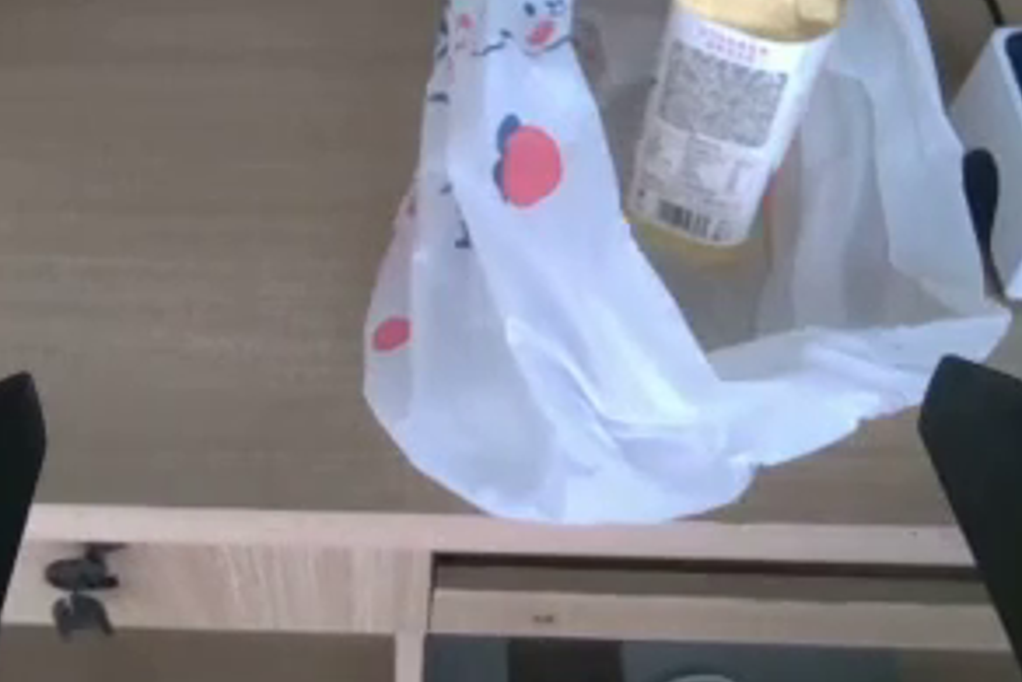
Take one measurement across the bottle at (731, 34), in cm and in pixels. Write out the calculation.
True size ≈ 5.9 cm
Edge pixels: (669, 15), (819, 62)
Apparent size = √((819 - 669)² + (62 - 15)²) = 157 px
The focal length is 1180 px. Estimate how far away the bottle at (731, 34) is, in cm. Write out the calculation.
Distance from the camera = focal length × true size / apparent size = 1180 × 5.9 / 157 = 44.3 cm
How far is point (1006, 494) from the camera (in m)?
0.114
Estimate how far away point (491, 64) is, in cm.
38.3
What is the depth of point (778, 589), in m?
0.550
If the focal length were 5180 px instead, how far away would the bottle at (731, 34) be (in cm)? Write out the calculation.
Distance from the camera = focal length × true size / apparent size = 5180 × 5.9 / 157 = 194.7 cm
